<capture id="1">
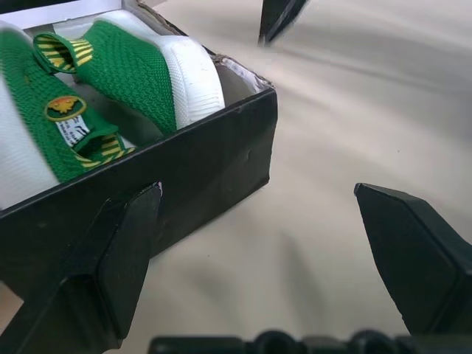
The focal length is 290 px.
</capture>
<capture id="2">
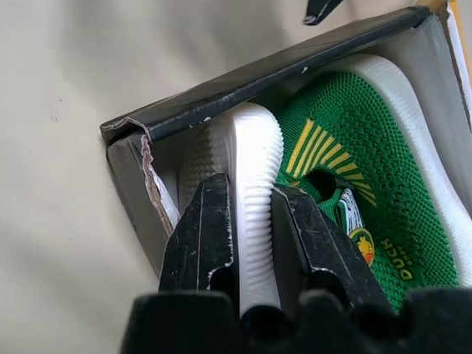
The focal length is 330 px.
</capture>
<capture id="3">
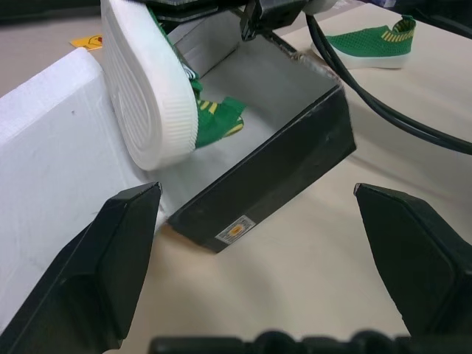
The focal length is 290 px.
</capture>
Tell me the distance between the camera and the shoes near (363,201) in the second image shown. 13.6 centimetres
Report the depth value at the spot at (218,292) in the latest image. 20.0 centimetres
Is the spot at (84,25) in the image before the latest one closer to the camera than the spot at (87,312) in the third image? No
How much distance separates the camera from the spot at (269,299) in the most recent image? 20.0 centimetres
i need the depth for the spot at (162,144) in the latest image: 13.0 centimetres
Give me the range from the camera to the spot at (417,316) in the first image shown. 7.0 centimetres
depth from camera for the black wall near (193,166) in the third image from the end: 12.8 centimetres
